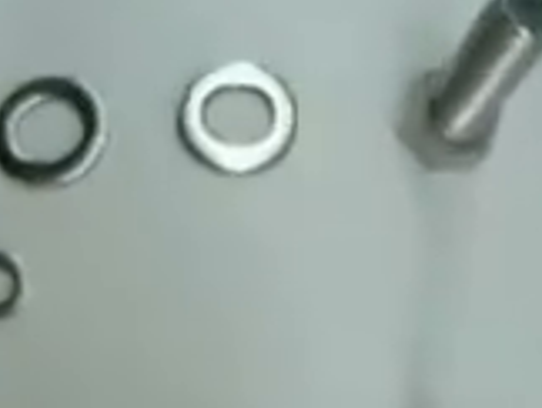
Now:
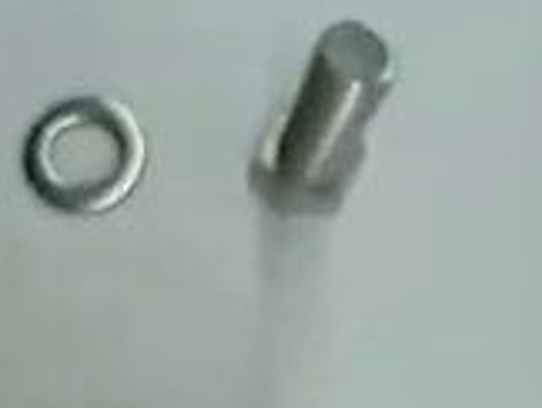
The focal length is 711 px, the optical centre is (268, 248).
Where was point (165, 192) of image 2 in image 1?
[317, 153]
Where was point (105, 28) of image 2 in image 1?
[240, 1]
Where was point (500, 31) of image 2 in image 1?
out of view
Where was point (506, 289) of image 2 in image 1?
out of view
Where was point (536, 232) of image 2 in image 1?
out of view
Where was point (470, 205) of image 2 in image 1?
out of view
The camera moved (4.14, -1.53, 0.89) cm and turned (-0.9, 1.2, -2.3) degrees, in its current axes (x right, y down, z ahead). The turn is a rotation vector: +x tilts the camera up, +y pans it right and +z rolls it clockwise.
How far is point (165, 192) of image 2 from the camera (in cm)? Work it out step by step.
Match in image 1: (317, 153)
Lens distortion: small
With the camera's turn undone = (317, 153) rotated by (0.9, -1.2, 2.3) degrees = (306, 143)
Disparity in x = 306 - 165 = 141 px
Pixels from centre = 306 - 268 = 38 px
Depth = (focal length * move right - pixels from centre * move ahead) / disparity = (711 * 4.14 - 38 * 0.89) / 141 = (2943.54 - 33.82) / 141 = 2909.72 / 141 = 20.6 cm
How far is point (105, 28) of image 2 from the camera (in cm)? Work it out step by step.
Match in image 1: (240, 1)
Lens distortion: too large to triangulate
Depth ~ 21.4 cm
